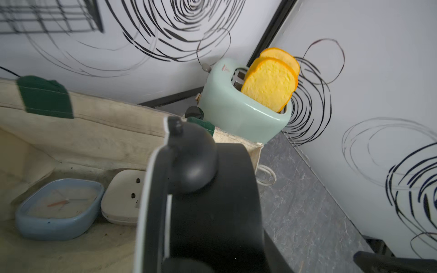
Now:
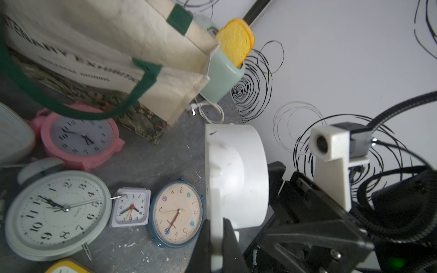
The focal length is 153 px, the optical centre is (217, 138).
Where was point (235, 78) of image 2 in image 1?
[281, 125]
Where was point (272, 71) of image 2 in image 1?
[327, 81]
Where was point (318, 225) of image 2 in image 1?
moved
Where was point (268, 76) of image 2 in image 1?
[322, 88]
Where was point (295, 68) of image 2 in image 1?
[369, 72]
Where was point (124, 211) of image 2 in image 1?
out of view
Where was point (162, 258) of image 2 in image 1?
out of view
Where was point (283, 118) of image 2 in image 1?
[359, 141]
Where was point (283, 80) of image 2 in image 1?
[348, 91]
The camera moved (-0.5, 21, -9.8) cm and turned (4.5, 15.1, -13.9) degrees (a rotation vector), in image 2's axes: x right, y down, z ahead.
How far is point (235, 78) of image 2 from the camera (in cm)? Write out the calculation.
Match in image 1: (281, 125)
Lens distortion: small, but non-square pixels can throw off triangulation
Estimated depth ≈ 49.6 cm
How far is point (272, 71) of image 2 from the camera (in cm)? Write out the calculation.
Match in image 1: (327, 81)
Lens distortion: small, but non-square pixels can throw off triangulation
Estimated depth ≈ 64.5 cm
